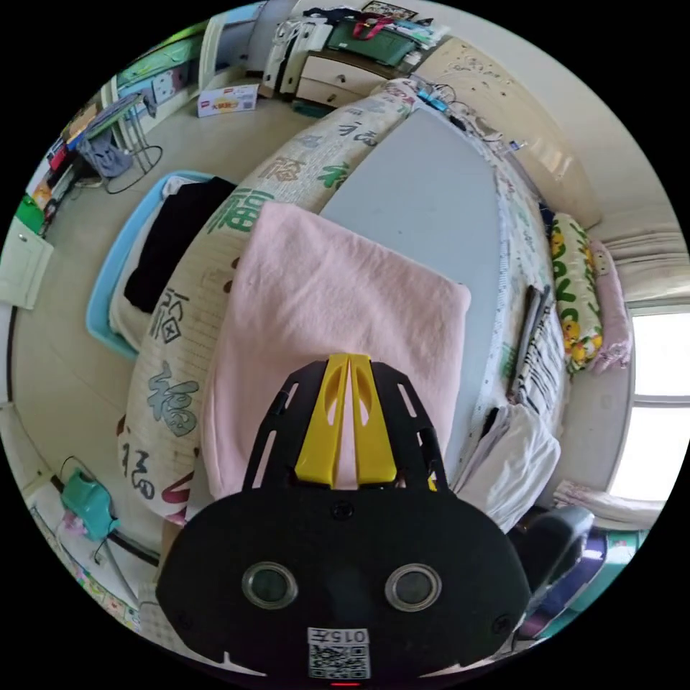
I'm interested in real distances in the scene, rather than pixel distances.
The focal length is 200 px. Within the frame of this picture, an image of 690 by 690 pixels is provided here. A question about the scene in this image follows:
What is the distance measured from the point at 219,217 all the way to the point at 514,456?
765 millimetres

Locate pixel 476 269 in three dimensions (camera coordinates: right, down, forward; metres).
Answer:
(0.317, -0.204, 0.416)

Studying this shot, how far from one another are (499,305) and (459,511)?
0.583 m

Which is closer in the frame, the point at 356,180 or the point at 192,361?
the point at 192,361

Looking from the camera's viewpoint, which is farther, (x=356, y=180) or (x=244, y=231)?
(x=356, y=180)

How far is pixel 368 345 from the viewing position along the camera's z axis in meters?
0.208

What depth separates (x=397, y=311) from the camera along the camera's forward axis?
22.6 cm

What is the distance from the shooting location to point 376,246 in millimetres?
225

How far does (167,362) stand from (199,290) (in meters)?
0.108

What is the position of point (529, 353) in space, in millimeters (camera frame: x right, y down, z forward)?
(546, 6, 460)

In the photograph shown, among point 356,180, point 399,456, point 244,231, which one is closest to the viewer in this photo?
point 399,456

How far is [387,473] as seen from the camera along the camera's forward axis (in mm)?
61

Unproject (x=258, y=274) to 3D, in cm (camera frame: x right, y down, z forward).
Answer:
(-8.9, -7.6, 18.0)

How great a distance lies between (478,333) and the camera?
40.6 cm

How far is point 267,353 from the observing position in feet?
0.608

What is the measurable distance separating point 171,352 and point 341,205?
0.348m

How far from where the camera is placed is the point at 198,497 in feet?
0.644

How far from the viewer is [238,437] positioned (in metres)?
0.195

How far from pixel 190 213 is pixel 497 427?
95.5 cm

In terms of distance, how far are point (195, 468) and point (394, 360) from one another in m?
0.304

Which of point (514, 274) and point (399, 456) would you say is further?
point (514, 274)

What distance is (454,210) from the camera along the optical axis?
407mm

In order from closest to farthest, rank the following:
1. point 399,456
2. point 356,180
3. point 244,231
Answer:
point 399,456 < point 244,231 < point 356,180
